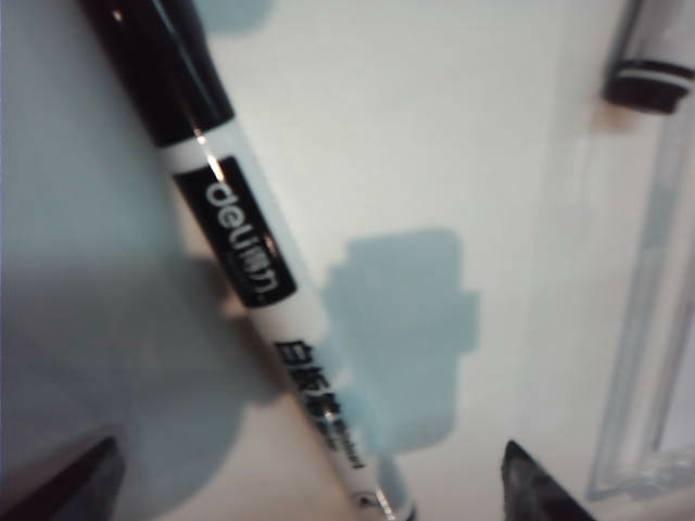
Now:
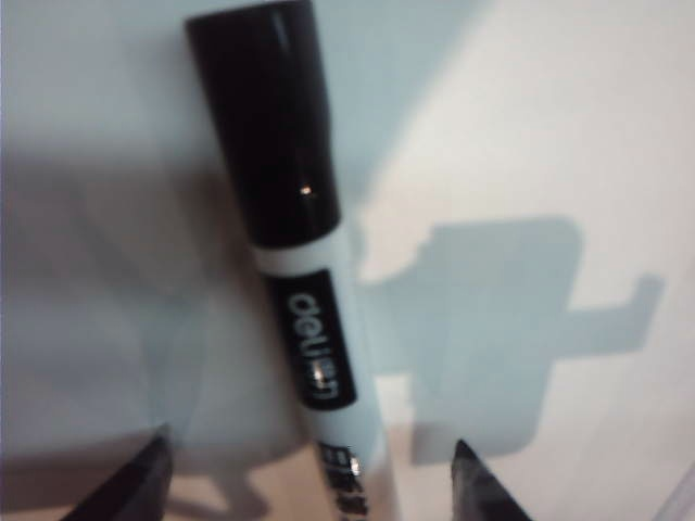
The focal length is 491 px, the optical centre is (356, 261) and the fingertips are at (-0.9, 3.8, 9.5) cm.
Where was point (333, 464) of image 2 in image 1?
[294, 362]
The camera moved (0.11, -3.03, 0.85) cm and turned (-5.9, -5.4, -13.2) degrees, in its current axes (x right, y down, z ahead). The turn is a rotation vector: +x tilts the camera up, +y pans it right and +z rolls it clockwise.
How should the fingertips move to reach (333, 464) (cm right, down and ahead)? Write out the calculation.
In image 1: (294, 362)
Lens distortion: small
With the camera's turn undone = (294, 362) rotated by (5.9, 5.4, 13.2) degrees = (326, 299)
Parallax in y = 299 - 464 = -165 px
Pixels from centre = 299 - 261 = 38 px
Depth = (focal length * move down - pixels from centre * move ahead) / parallax = (491 * (-3.03) - 38 * 0.85) / (-165) = (-1487.73 - 32.3) / (-165) = -1520.03 / (-165) = 9.2 cm
Right of the camera = (x - centre x) * depth / focal length = (333 - 356) * 9.2 / 491 = -0.4 cm
Down from the camera = (y - centre y) * depth / focal length = (464 - 261) * 9.2 / 491 = 3.8 cm
From the fingertips = (right, down, depth) - fingertips = (-0.4, 3.8, 9.2) - (-0.9, 3.8, 9.5) = (0.5, 0.0, -0.3) cm
Would the fingertips close on that exact spot? yes
